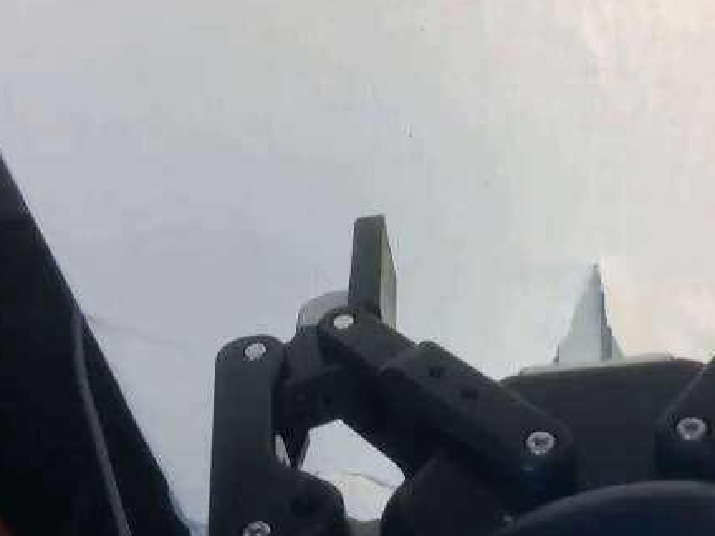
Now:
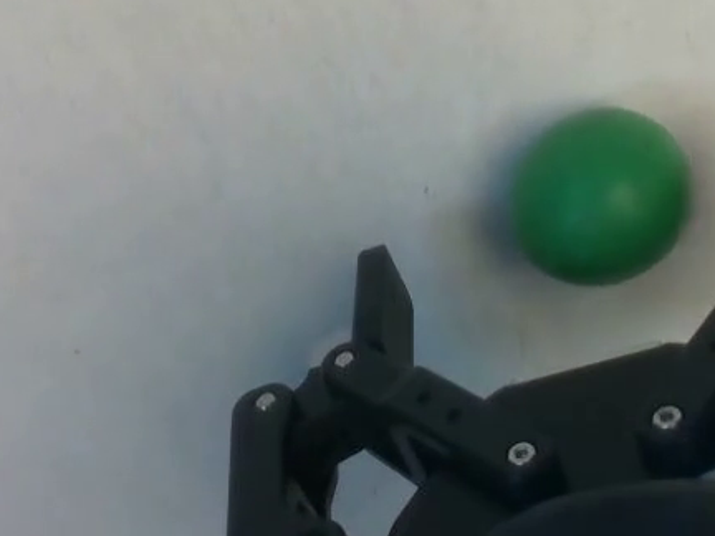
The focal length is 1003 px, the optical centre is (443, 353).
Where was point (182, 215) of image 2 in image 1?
out of view
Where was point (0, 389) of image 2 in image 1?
out of view
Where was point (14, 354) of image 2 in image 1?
out of view
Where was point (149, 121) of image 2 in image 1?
out of view
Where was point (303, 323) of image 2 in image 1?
out of view
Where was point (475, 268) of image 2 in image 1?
out of view
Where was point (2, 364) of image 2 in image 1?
out of view
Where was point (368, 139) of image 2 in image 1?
out of view
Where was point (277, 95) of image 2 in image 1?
out of view
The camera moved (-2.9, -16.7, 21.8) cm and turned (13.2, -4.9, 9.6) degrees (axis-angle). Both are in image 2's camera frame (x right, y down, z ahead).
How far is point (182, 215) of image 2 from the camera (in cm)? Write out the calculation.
Match in image 1: out of view, so can't triangulate
Estimated depth ≈ 27.2 cm
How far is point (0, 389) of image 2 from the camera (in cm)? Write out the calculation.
Match in image 1: out of view, so can't triangulate
Estimated depth ≈ 30.2 cm
